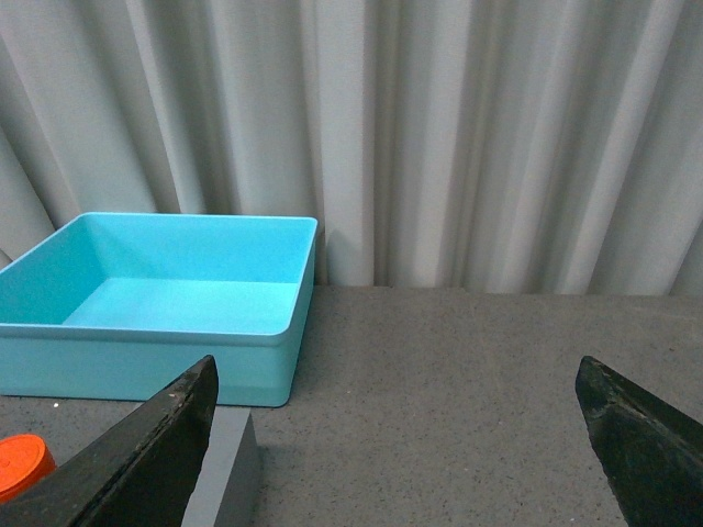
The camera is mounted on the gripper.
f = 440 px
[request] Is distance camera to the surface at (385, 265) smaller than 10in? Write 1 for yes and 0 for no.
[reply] 0
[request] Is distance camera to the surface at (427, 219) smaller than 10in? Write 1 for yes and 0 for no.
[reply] 0
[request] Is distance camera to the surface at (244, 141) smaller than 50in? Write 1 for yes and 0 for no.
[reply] 1
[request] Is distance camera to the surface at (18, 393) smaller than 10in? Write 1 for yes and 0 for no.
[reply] 0
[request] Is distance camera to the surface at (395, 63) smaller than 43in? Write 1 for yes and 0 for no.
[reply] 1
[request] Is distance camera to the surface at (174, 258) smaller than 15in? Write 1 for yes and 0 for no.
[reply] 0
